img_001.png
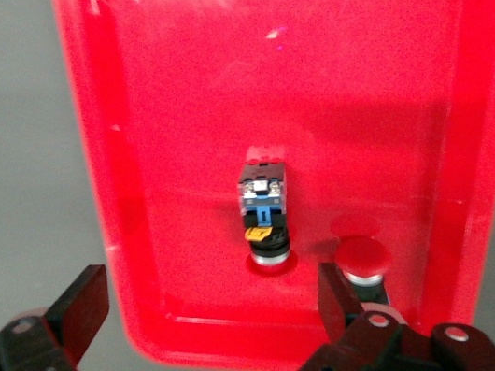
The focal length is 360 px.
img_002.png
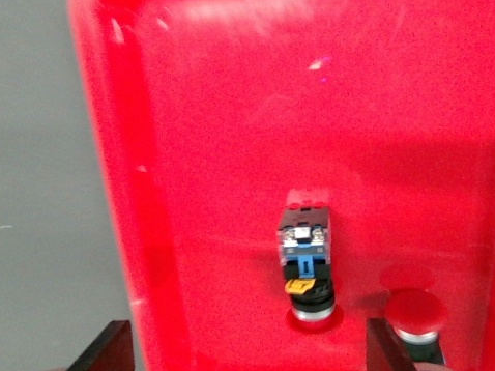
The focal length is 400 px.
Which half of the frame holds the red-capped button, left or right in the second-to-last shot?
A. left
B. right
B.
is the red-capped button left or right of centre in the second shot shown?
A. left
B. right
B.
